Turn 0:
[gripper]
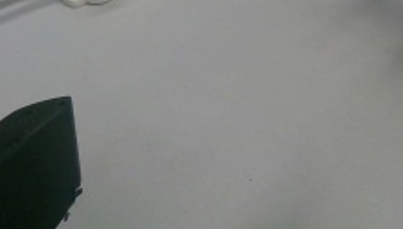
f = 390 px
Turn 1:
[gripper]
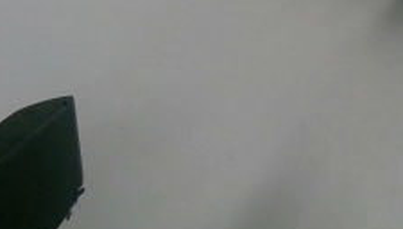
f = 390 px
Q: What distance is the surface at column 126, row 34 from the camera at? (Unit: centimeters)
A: About 22.5 centimeters.
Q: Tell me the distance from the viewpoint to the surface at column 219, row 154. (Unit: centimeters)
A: The depth is 18.7 centimeters.
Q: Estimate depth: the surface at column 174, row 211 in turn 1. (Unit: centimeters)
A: Looks like 16.6 centimeters.
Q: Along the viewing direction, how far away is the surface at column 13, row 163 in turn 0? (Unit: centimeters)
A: Maybe 6.9 centimeters.
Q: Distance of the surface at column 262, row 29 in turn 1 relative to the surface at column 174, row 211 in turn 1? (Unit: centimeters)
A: Roughly 14.0 centimeters.
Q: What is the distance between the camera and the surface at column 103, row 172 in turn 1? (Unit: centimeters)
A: About 17.0 centimeters.
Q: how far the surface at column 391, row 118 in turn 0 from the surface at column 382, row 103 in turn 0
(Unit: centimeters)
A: It comes to 1.5 centimeters.
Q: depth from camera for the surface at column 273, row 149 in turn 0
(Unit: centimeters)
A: 21.2 centimeters from the camera.
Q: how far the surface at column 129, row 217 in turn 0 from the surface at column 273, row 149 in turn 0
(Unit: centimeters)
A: It's about 8.4 centimeters.
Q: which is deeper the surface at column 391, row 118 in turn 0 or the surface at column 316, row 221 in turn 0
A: I'd go with the surface at column 391, row 118 in turn 0.
